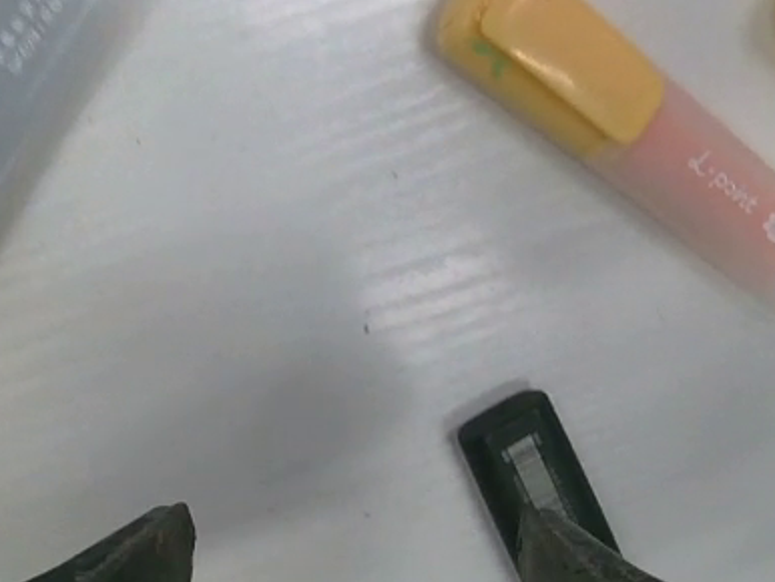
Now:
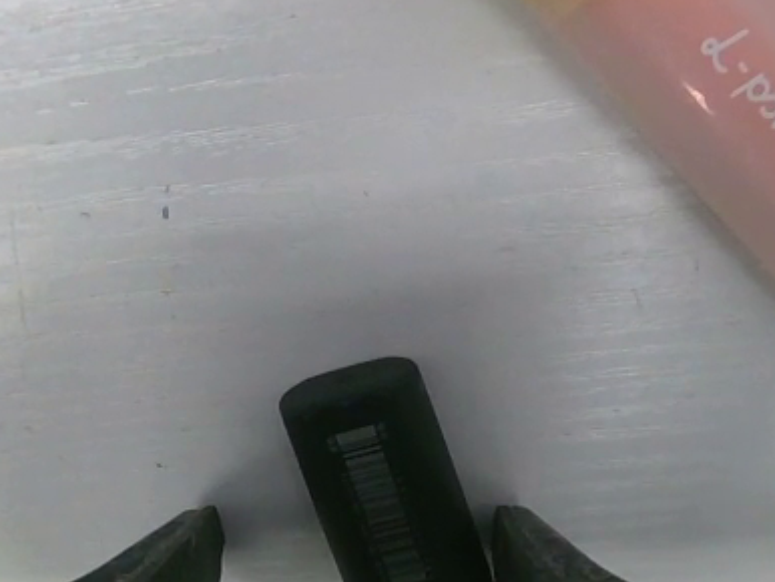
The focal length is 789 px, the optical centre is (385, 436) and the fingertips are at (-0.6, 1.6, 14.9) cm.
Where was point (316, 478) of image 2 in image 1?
[492, 486]
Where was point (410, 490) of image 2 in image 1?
[561, 482]
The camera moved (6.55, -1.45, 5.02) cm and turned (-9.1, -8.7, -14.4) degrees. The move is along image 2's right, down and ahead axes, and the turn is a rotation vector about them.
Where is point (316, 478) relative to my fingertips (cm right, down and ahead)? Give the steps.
In image 1: (492, 486)
Lens distortion: small
With the camera's turn undone = (492, 486) rotated by (9.1, 8.7, 14.4) degrees = (616, 402)
Disparity in x = 616 - 316 = 300 px
Pixels from centre = 616 - 385 = 231 px
Depth = (focal length * move right - pixels from centre * move ahead) / disparity = (789 * 6.55 - 231 * 5.02) / 300 = (5167.95 - 1159.62) / 300 = 4008.33 / 300 = 13.4 cm
Right of the camera = (x - centre x) * depth / focal length = (316 - 385) * 13.4 / 789 = -1.2 cm
Down from the camera = (y - centre y) * depth / focal length = (478 - 436) * 13.4 / 789 = 0.7 cm
Offset = (right, down, depth) - fingertips = (-1.2, 0.7, 13.4) - (-0.6, 1.6, 14.9) = (-0.6, -0.9, -1.5) cm
Is that point where the fingertips would close? maybe
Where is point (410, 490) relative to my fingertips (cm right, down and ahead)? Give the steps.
In image 1: (561, 482)
Lens distortion: small
With the camera's turn undone = (561, 482) rotated by (9.1, 8.7, 14.4) degrees = (689, 417)
Disparity in x = 689 - 410 = 279 px
Pixels from centre = 689 - 385 = 304 px
Depth = (focal length * move right - pixels from centre * move ahead) / disparity = (789 * 6.55 - 304 * 5.02) / 279 = (5167.95 - 1526.08) / 279 = 3641.87 / 279 = 13.1 cm
Right of the camera = (x - centre x) * depth / focal length = (410 - 385) * 13.1 / 789 = 0.4 cm
Down from the camera = (y - centre y) * depth / focal length = (490 - 436) * 13.1 / 789 = 0.9 cm
Offset = (right, down, depth) - fingertips = (0.4, 0.9, 13.1) - (-0.6, 1.6, 14.9) = (1.0, -0.7, -1.8) cm
Is that point where the fingertips would close? no
